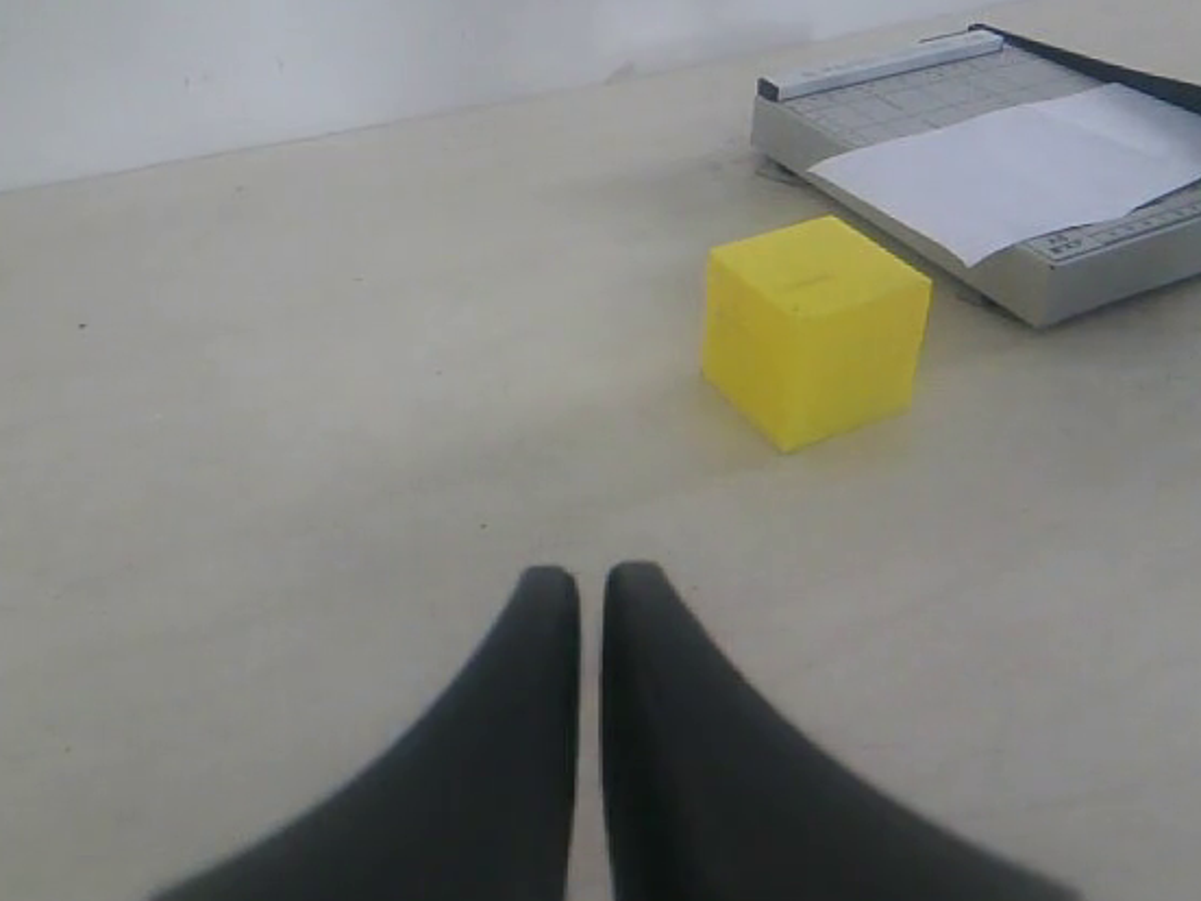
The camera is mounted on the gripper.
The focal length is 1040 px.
A straight line from the yellow cube at (812, 314) to the white paper at (1001, 179) would be 19.1 cm long.
A gripper closing on the yellow cube needs an opening of about 8.9 cm.
The picture puts the yellow cube at a depth of 36.8 cm.
